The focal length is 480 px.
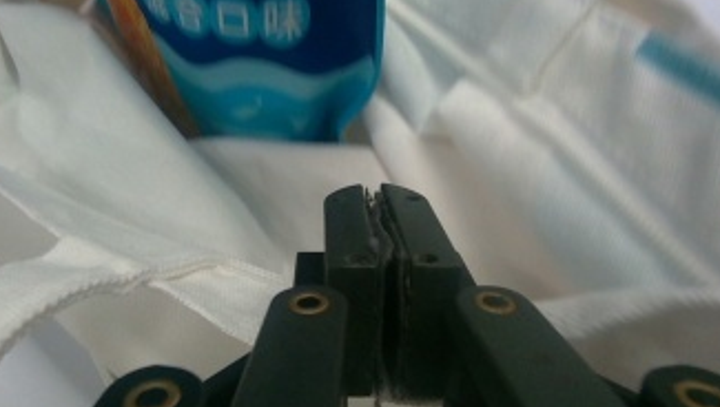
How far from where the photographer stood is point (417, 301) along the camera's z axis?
0.080 metres

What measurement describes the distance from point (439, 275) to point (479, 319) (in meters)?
0.012

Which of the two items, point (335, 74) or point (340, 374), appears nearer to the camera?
point (340, 374)

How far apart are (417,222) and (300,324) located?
3.5 centimetres

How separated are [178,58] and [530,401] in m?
0.157

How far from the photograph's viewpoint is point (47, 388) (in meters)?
0.176

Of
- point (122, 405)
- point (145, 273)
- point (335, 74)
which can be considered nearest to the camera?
point (122, 405)

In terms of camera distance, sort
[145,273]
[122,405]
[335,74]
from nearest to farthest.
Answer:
[122,405]
[145,273]
[335,74]

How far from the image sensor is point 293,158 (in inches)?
7.24

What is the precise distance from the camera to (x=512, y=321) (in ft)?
0.224

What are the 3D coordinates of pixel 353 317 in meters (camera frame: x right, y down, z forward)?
(-0.001, 0.019, 0.080)

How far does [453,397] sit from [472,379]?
0.012 m

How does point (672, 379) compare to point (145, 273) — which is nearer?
point (672, 379)

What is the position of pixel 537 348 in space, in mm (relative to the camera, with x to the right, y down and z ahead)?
(23, 19, 63)

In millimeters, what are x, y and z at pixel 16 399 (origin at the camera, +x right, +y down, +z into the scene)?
(-129, 74, 173)

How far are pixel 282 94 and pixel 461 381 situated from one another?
123 millimetres

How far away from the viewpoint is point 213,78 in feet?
0.545

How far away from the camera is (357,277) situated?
0.259 ft

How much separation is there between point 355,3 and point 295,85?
0.034 m

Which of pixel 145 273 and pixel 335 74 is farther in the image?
pixel 335 74

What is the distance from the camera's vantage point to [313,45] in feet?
0.510

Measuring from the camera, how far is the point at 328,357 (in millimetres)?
61

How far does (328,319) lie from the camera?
6.8 centimetres
